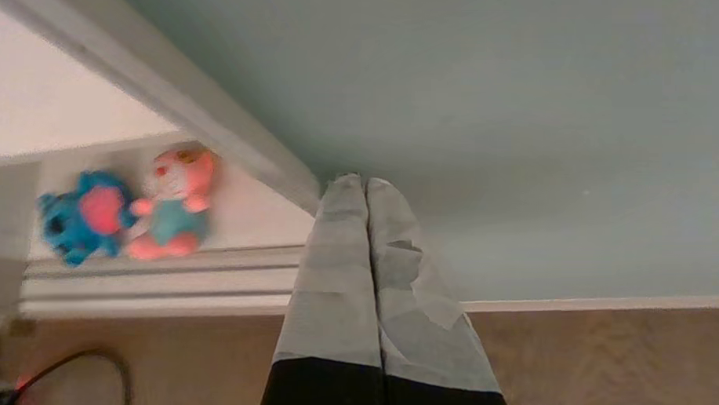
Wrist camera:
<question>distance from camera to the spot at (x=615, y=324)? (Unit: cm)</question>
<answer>Approx. 78.7 cm.</answer>
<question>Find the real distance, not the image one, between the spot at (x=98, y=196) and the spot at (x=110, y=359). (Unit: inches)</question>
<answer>Approx. 12.9 in.</answer>
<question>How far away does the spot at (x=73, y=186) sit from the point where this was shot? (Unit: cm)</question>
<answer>Approx. 92.2 cm.</answer>
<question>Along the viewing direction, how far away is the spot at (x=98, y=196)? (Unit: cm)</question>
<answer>Approx. 82.5 cm.</answer>
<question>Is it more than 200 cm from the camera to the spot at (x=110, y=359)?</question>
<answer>Nope.</answer>
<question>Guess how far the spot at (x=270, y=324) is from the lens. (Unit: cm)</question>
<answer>Approx. 87.9 cm.</answer>
